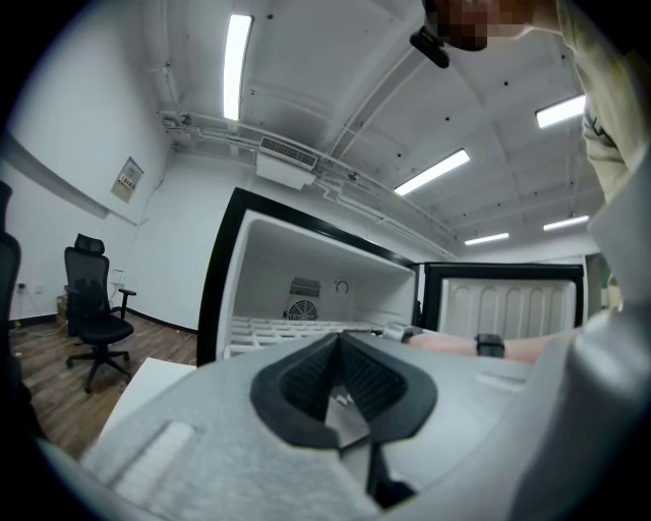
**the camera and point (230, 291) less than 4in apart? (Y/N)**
N.

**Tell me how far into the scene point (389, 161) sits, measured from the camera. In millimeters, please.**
It's about 2426mm away.

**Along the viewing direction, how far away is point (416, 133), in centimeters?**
175.0cm or so.

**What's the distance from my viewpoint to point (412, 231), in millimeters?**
3191mm, roughly.

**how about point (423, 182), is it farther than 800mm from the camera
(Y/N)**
Y.

